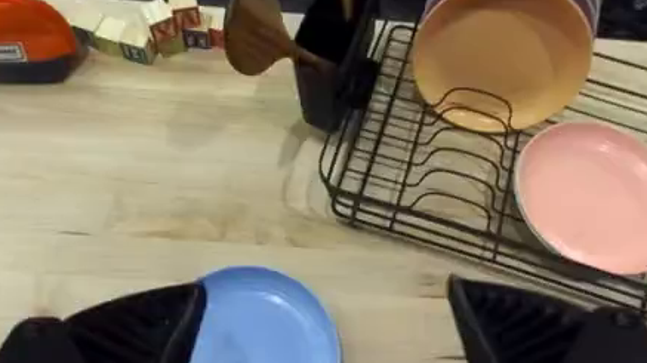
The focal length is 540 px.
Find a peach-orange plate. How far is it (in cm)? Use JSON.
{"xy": [505, 31], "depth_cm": 55.0}
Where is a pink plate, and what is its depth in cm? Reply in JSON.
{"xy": [600, 194], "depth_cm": 57.7}
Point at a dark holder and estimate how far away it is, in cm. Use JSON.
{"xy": [333, 39], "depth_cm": 55.4}
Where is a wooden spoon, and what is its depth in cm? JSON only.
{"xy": [258, 42], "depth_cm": 42.8}
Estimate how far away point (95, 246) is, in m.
0.549
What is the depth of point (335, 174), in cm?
59.7
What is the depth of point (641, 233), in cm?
55.5
